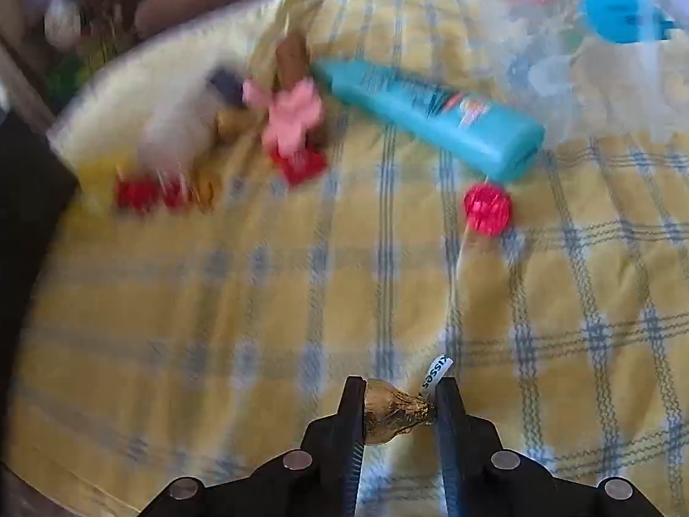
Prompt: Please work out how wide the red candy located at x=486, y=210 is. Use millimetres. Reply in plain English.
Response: A grasp on the red candy located at x=486, y=210 requires a jaw opening of about 22 millimetres.

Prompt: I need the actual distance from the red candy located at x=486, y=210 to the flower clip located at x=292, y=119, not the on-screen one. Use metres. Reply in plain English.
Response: The direct distance between the red candy located at x=486, y=210 and the flower clip located at x=292, y=119 works out to 0.124 metres.

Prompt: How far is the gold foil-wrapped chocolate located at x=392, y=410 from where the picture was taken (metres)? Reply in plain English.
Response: From where the picture was taken, the gold foil-wrapped chocolate located at x=392, y=410 is about 0.120 metres away.

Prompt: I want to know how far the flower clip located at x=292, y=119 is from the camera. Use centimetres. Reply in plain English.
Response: The flower clip located at x=292, y=119 appears at a camera distance of 19.5 centimetres.

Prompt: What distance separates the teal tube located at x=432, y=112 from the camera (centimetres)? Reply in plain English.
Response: The teal tube located at x=432, y=112 has a depth from the camera of 17.2 centimetres.

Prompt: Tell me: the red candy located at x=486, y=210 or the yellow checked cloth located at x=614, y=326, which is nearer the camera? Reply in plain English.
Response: For the red candy located at x=486, y=210 versus the yellow checked cloth located at x=614, y=326, closer to the camera is the yellow checked cloth.

